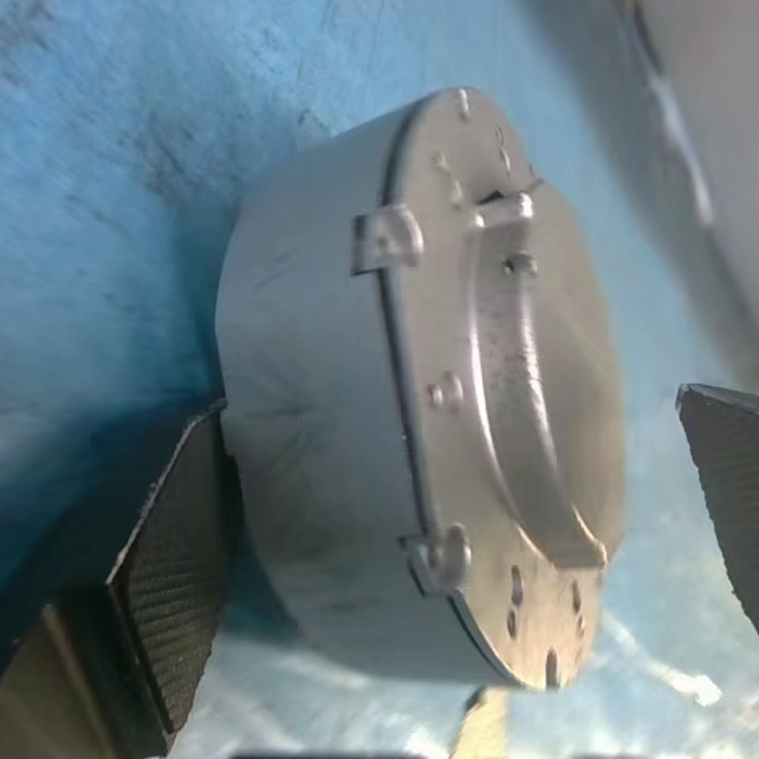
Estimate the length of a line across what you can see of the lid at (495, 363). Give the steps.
Physical size: about 8.6 cm
Edges: (444, 92), (556, 685)
Size in the image = sqrt((556 - 444)^2 + (685 - 92)^2) = 603 px
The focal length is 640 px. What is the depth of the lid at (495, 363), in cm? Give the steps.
Depth = focal length * physical size / size in the image = 640 * 8.6 / 603 = 9.1 cm
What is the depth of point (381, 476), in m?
0.073
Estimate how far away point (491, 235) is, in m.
0.091
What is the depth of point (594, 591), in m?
0.113
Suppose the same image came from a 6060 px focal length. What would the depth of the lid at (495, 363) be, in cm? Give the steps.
Depth = focal length * physical size / size in the image = 6060 * 8.6 / 603 = 86.4 cm
